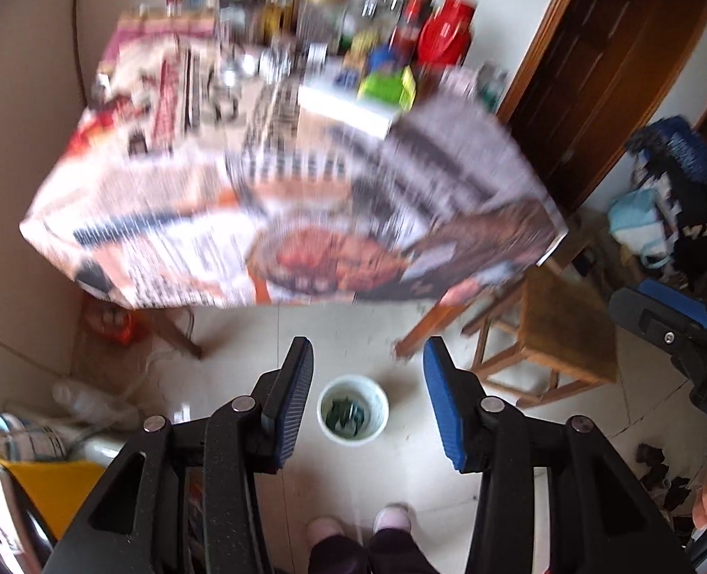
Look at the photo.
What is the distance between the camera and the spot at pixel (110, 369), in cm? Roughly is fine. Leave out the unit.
79
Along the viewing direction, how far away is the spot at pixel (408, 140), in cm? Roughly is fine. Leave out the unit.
39
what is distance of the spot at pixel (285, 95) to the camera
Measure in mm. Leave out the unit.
411
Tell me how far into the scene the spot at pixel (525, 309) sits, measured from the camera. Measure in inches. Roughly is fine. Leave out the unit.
25
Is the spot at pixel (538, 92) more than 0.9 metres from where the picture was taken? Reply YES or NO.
YES.
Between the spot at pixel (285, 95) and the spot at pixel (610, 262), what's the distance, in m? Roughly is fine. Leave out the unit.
1.67
